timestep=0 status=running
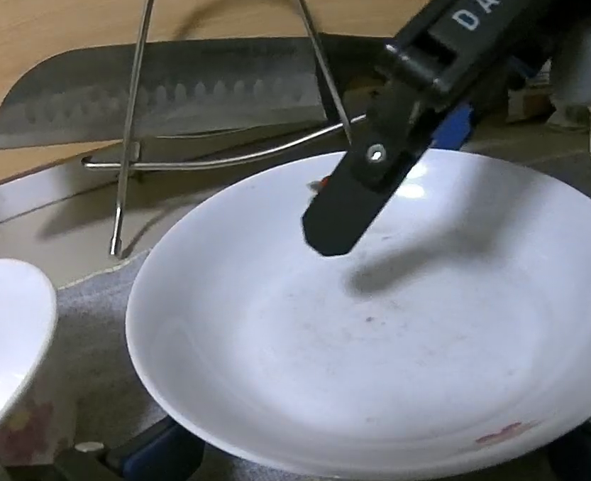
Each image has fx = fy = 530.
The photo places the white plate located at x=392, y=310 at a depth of 18.8 centimetres.
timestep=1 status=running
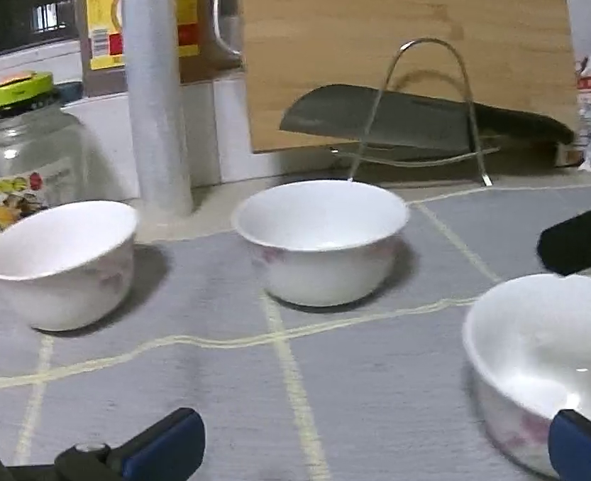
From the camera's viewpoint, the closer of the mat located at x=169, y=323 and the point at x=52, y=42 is the mat located at x=169, y=323.
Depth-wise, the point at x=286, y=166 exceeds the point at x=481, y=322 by 33.4 centimetres.
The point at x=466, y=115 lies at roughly 46.7 centimetres from the camera.
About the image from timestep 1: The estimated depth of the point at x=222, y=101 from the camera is 51.4 centimetres.
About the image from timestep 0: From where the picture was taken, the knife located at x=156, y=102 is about 25.3 centimetres away.
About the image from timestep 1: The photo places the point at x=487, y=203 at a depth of 46.4 centimetres.
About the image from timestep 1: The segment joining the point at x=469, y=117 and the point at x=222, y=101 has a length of 23.9 centimetres.
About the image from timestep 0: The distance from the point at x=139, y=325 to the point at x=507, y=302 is 12.4 centimetres.
